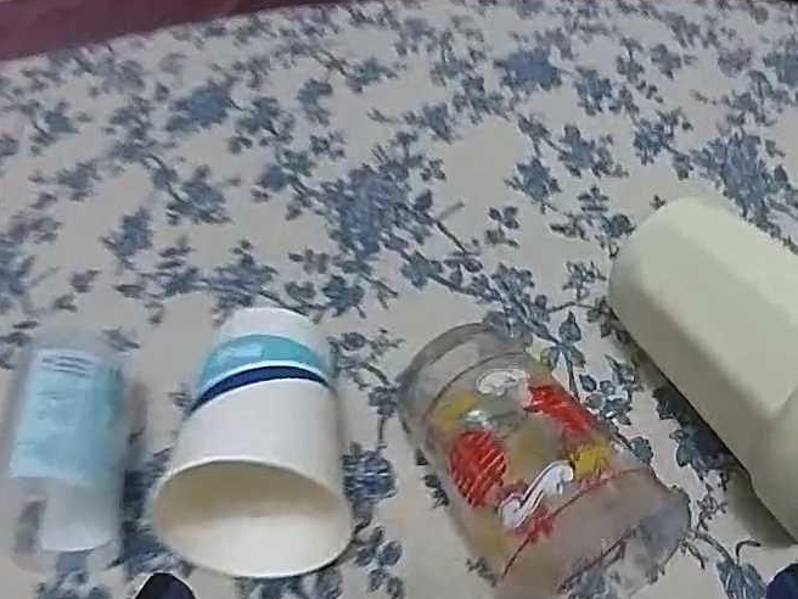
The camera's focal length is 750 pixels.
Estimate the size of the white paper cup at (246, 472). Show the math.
Physical size ≈ 9.8 cm
Endpoints: (228, 320), (259, 578)
Size in pixels = √((259 - 228)² + (578 - 320)²) = 260 px
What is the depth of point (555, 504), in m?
0.224
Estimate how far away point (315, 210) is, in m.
0.398
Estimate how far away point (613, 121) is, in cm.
47.2
